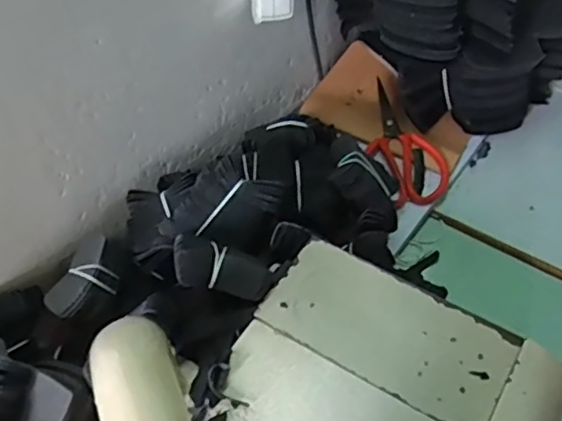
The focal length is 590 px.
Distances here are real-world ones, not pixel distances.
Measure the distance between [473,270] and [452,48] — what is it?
9.66 inches

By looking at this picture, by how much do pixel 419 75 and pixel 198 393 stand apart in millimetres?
466

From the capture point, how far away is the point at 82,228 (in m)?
0.532

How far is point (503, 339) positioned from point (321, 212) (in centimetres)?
22.6

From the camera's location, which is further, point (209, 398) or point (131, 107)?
point (131, 107)

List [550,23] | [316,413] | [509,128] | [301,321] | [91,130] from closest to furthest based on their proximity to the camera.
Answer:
[316,413]
[301,321]
[91,130]
[550,23]
[509,128]

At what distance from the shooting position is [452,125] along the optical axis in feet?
2.427

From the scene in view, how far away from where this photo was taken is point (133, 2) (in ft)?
1.498

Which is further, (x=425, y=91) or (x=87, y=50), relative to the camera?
(x=425, y=91)

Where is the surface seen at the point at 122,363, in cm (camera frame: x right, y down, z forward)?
(-8.0, 7.7, 29.8)

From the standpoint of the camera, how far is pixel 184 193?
525 mm

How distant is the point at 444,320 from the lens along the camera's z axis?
17.04 inches

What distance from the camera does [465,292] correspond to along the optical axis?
61.5cm

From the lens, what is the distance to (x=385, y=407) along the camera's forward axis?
1.288 ft

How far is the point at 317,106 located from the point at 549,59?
0.286 metres

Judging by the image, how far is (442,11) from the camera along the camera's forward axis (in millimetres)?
613

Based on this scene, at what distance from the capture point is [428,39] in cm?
63.6

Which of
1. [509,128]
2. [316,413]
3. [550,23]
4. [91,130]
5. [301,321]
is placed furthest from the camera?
[509,128]

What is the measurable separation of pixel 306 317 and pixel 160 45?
260 millimetres

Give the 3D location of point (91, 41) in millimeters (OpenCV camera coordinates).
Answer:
(-141, -126, 445)

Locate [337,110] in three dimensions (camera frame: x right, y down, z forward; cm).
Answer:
(7.2, -12.9, 76.4)

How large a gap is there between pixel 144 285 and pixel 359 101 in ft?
1.264

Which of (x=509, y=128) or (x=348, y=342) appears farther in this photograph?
(x=509, y=128)
